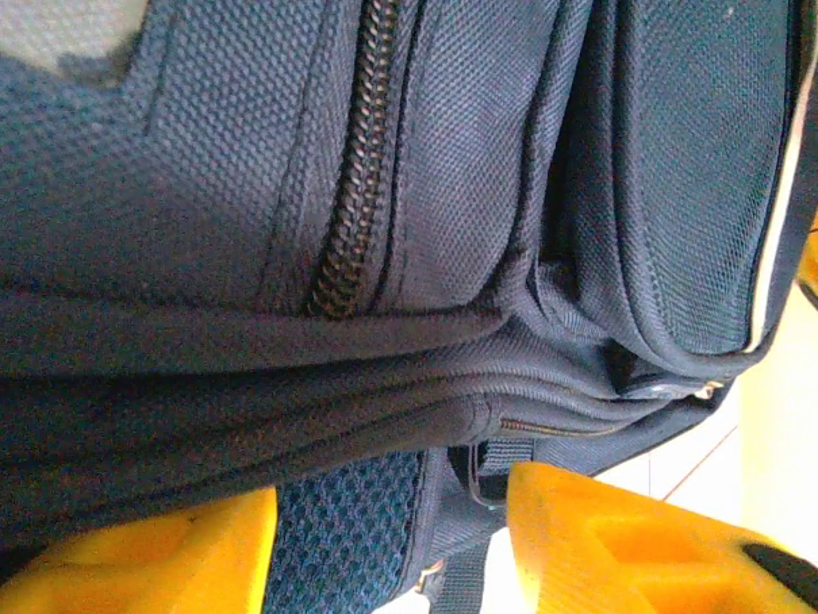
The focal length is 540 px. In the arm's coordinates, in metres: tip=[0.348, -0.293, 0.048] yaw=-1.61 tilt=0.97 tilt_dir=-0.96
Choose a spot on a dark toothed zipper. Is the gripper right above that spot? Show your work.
Dark toothed zipper: at (358, 141)
Spot straight below the gripper: (351, 477)
Offset right in the image ≈ -0.016 m
Offset up in the image ≈ 0.055 m
Image right, in the arm's axes = (cos(yaw), sin(yaw)) = (cos(-1.61), sin(-1.61)) = (-0.039, -0.999)
Image up, in the arm's axes = (-sin(yaw), cos(yaw)) = (0.999, -0.039)
Move = offset right × image right + offset up × image up = -0.016 × (-0.039, -0.999) + 0.055 × (0.999, -0.039) = (0.056, 0.014) m
Goal = tip + move = (0.348, -0.293) + (0.056, 0.014) = (0.404, -0.279) m
Distance to move = √(0.056² + 0.014²) = 0.058 m
Lined up (within 0.02 m)? 0.058 ≥ 0.02, so no
